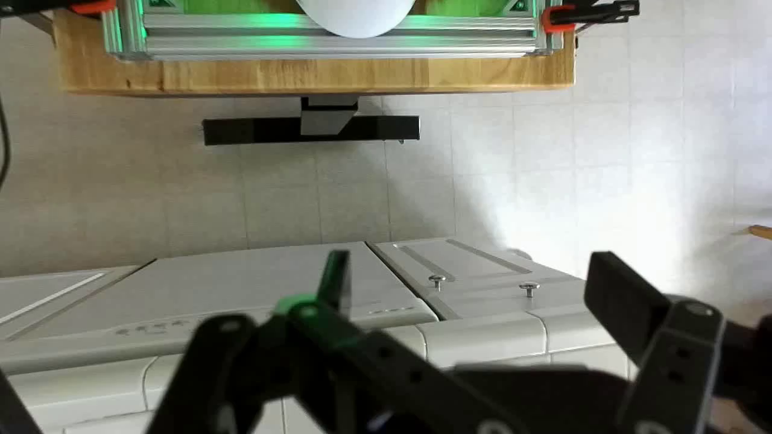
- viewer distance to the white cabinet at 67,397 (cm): 46.7
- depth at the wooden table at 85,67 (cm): 47.2
